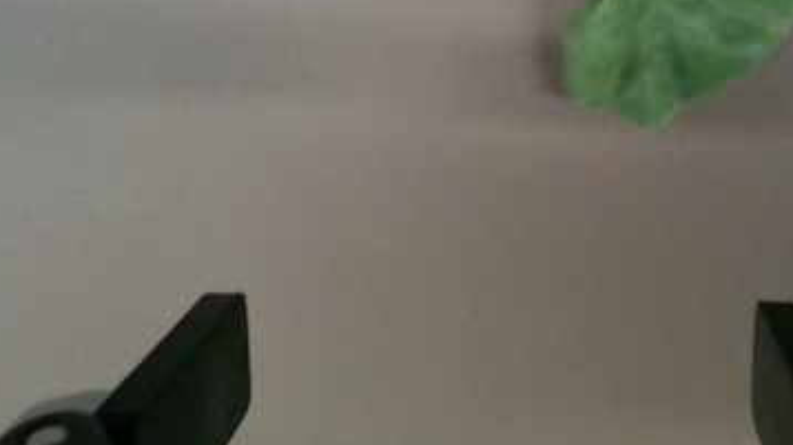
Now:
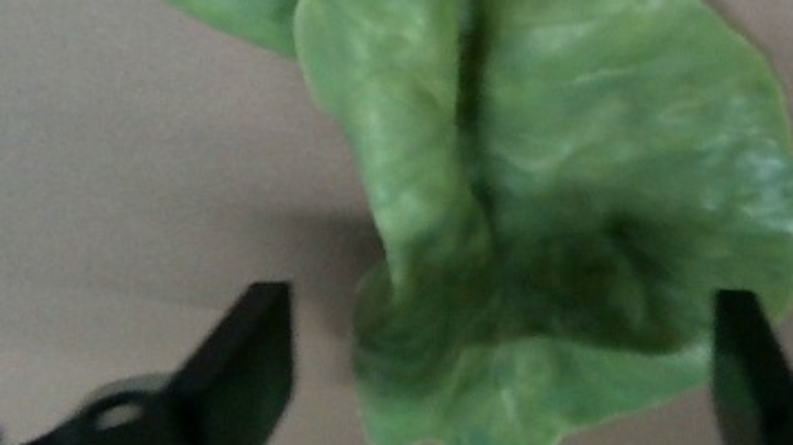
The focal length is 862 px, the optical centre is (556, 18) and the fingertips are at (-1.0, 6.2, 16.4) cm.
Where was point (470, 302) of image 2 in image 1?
[631, 17]
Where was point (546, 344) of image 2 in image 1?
[668, 48]
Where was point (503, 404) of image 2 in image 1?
[647, 85]
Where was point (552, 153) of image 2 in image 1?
out of view
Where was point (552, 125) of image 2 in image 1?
out of view
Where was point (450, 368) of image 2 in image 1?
[619, 62]
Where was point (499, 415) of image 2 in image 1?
[645, 91]
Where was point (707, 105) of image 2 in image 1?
out of view
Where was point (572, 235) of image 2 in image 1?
out of view
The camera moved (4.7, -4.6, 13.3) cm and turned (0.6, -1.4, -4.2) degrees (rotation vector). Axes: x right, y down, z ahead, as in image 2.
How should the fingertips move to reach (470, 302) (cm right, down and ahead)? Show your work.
Match in image 1: (631, 17)
Lens distortion: small
With the camera's turn undone = (631, 17) rotated by (-0.6, 1.4, 4.2) degrees = (652, 32)
Shift in y = 32 − 302 = -270 px
Pixels from centre = 32 − 18 = 14 px
Depth = (focal length × move down − pixels from centre × move ahead) / shift = (862 × (-4.6) − 14 × 13.3) / (-270) = (-3965.2 − 186.2) / (-270) = -4151.4 / (-270) = 15.4 cm
Right of the camera = (x − centre x) × depth / focal length = (470 − 556) × 15.4 / 862 = -1.5 cm
Down from the camera = (y − centre y) × depth / focal length = (302 − 18) × 15.4 / 862 = 5.1 cm
From the fingertips = (right, down, depth) − fingertips = (-1.5, 5.1, 15.4) − (-1.0, 6.2, 16.4) = (-0.5, -1.1, -1.0) cm
Between the fingers? maybe
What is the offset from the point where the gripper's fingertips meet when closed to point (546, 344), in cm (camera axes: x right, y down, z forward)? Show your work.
Match in image 1: (668, 48)
Lens distortion: small
With the camera's turn undone = (668, 48) rotated by (-0.6, 1.4, 4.2) degrees = (687, 66)
Shift in y = 66 − 344 = -278 px
Pixels from centre = 66 − 18 = 48 px
Depth = (focal length × move down − pixels from centre × move ahead) / shift = (862 × (-4.6) − 48 × 13.3) / (-278) = (-3965.2 − 638.4) / (-278) = -4603.6 / (-278) = 16.6 cm
Right of the camera = (x − centre x) × depth / focal length = (546 − 556) × 16.6 / 862 = -0.2 cm
Down from the camera = (y − centre y) × depth / focal length = (344 − 18) × 16.6 / 862 = 6.3 cm
From the fingertips = (right, down, depth) − fingertips = (-0.2, 6.3, 16.6) − (-1.0, 6.2, 16.4) = (0.8, 0.1, 0.2) cm
Between the fingers? yes
